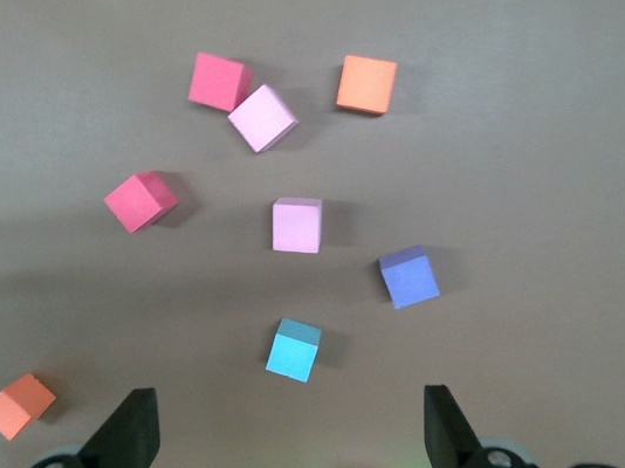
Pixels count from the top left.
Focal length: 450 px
**Where along the depth axis is the surface at (x=26, y=380), counting from the camera? (Unit: mm)**
734

**Determine the distance from the surface at (x=124, y=461) to the surface at (x=26, y=380). (Unit: mm)**
751

**Which has the larger distance to the camera, the surface at (x=124, y=461) or the surface at (x=409, y=289)?**
surface at (x=409, y=289)

